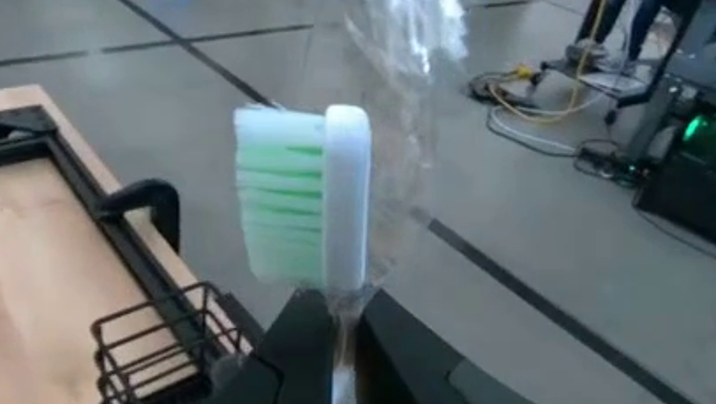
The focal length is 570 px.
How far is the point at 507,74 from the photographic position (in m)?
3.460

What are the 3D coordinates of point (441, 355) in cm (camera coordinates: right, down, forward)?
(1.1, 2.0, 7.7)

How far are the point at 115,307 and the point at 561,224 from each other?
2.109 metres

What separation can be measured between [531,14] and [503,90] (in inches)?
66.37

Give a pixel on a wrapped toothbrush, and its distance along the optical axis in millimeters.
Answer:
[313,191], 89 millimeters

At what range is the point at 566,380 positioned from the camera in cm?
164.4

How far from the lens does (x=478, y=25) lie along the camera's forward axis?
4.220 metres

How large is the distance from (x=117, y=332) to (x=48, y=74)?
2.563 meters

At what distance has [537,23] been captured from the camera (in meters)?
4.507

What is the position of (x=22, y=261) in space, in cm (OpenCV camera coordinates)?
(-27.8, 5.0, 44.4)

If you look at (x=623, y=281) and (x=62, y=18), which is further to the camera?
(x=62, y=18)

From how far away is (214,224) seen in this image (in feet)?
6.125

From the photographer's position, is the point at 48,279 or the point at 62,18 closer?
the point at 48,279

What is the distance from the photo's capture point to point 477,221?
2.214 m

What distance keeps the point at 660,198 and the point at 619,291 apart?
26.80 inches

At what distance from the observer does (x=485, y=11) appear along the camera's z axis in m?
4.567

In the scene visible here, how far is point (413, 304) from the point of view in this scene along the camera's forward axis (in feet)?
5.789

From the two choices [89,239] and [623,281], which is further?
[623,281]
